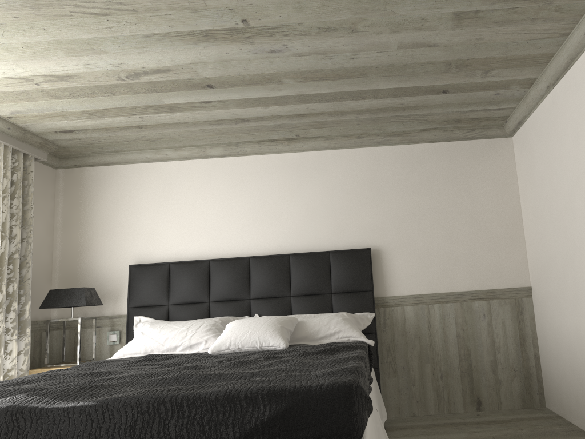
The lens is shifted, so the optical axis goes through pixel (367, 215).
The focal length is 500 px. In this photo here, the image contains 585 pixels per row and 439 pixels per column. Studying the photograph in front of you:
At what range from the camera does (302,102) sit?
165 inches

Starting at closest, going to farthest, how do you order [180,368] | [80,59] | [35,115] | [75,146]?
[180,368]
[80,59]
[35,115]
[75,146]

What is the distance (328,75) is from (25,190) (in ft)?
10.0

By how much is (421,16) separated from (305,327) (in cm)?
263

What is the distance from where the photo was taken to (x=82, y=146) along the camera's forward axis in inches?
192

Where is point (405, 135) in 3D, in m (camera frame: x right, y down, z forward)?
(0.39, -0.82, 5.14)

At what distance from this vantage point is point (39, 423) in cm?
204

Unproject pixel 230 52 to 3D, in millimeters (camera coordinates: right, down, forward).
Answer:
(-905, -1082, 3306)

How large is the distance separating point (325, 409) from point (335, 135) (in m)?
3.46

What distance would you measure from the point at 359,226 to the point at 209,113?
180 cm

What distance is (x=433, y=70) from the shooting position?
377 centimetres

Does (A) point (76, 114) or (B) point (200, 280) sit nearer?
(A) point (76, 114)

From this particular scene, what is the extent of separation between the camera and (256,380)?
2.24m

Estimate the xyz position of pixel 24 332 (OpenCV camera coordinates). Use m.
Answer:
(-3.01, 1.02, 4.37)

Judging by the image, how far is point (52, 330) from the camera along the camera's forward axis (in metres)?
4.95

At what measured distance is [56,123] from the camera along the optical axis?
4.29 metres

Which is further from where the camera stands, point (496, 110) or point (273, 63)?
point (496, 110)

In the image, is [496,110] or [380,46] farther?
[496,110]

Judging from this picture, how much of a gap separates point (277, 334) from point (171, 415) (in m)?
1.88

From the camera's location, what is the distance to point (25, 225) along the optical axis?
451 cm

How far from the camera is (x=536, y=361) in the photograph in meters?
4.84

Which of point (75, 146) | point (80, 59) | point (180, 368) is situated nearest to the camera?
point (180, 368)

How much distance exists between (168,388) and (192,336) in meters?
2.20
